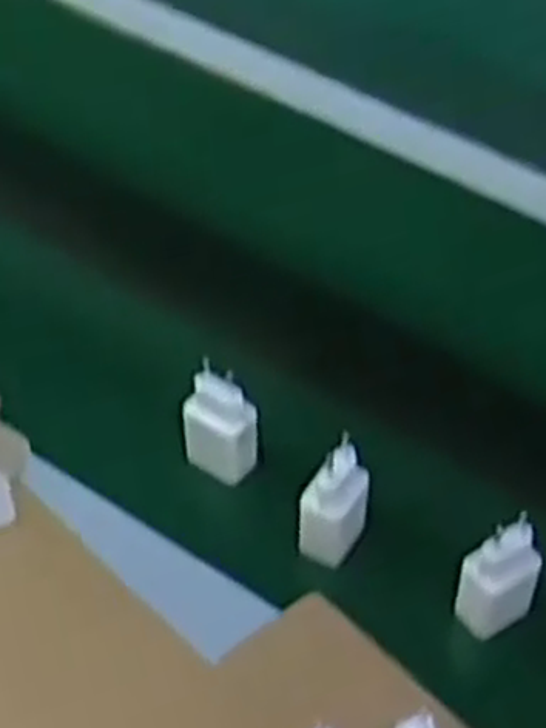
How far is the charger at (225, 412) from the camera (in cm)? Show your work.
Endpoints: (206, 357), (206, 473)
Physical size ≈ 7.0 cm
Size in the image = 473 − 357 = 116 px
Focal length ≈ 1170 px
Distance = focal length × physical size / size in the image = 1170 × 7.0 / 116 = 70.6 cm
